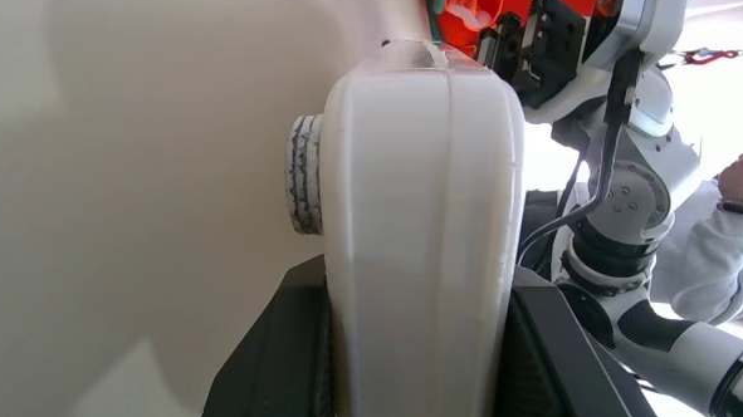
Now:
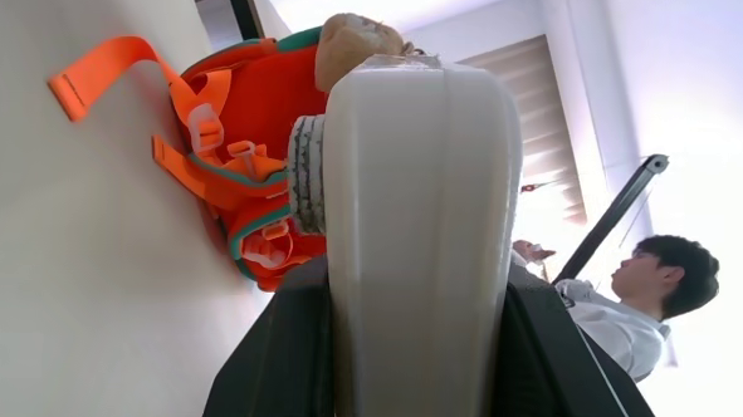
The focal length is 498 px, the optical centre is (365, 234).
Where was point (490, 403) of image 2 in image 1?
on the gripper
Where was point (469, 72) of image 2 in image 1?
moved
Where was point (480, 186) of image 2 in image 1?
moved
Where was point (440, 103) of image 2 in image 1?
moved
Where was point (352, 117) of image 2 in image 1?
moved
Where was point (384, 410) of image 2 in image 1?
moved
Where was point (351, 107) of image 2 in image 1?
moved
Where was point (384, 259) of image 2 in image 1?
moved
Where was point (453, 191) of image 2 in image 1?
moved
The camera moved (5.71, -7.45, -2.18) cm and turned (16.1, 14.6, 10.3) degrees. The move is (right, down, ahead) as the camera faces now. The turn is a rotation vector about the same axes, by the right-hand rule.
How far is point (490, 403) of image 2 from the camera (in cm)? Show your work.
In image 1: it moves with the camera, so can't triangulate
Depth by eye ≈ 7.5 cm
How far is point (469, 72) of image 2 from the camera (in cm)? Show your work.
In image 1: it moved, so can't triangulate
Depth by eye ≈ 6.6 cm
